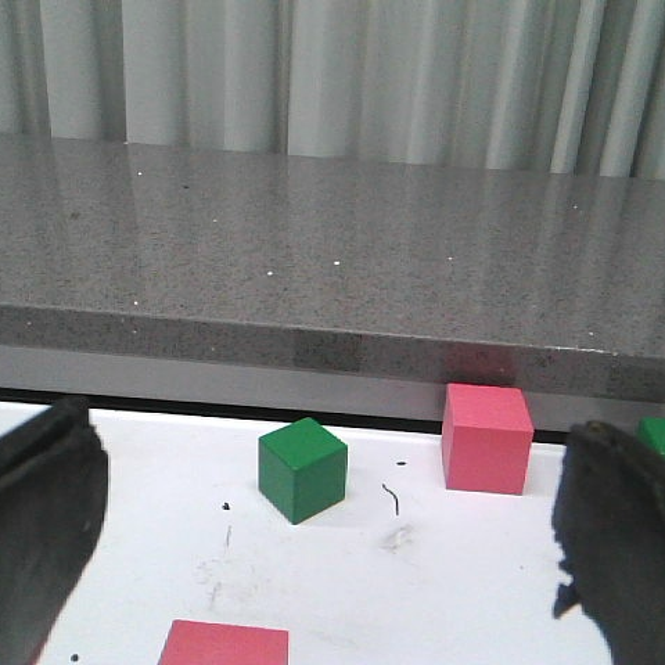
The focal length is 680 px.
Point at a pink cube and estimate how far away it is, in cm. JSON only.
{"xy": [488, 426], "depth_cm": 50.6}
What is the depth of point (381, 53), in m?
1.10
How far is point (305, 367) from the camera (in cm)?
58.0
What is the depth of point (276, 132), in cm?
117.7
